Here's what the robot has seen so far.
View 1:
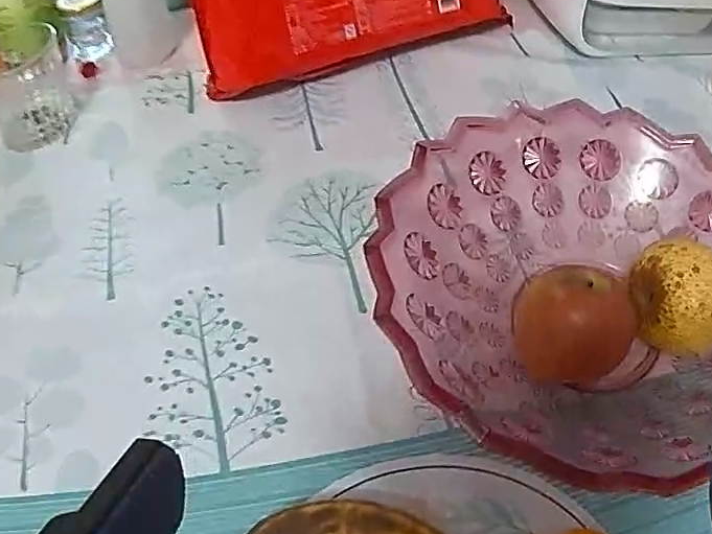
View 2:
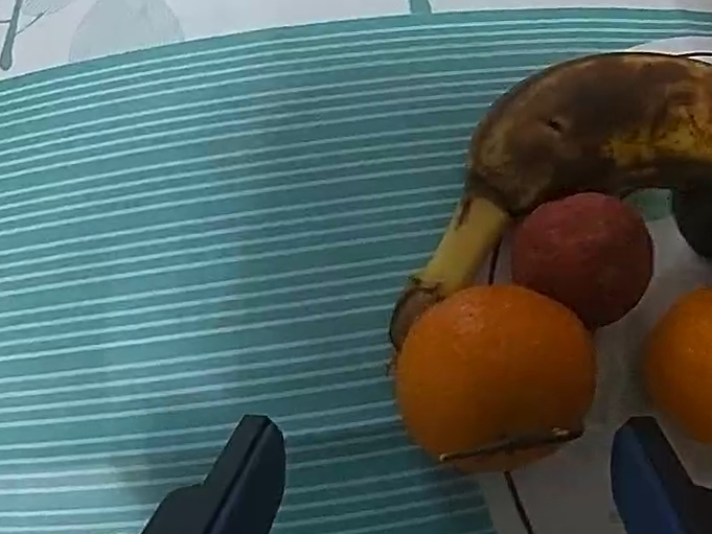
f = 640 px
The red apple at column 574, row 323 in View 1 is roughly 7.0 cm across.
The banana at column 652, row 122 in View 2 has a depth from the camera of 14.5 cm.
